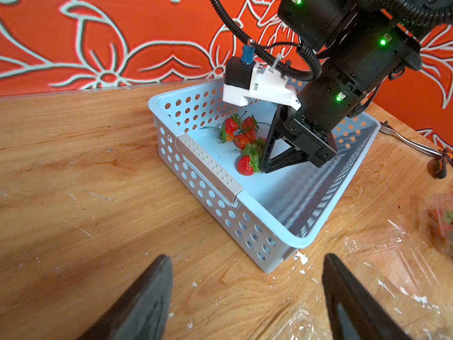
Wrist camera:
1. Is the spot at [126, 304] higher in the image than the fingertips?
no
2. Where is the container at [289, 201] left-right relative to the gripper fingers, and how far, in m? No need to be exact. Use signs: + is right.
0.06
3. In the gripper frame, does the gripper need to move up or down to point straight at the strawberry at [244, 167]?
down
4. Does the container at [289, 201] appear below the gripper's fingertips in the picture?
no
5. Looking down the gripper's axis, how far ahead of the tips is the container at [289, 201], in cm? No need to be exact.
17
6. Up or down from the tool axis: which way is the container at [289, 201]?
down
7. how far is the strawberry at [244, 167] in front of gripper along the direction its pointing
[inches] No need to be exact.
7
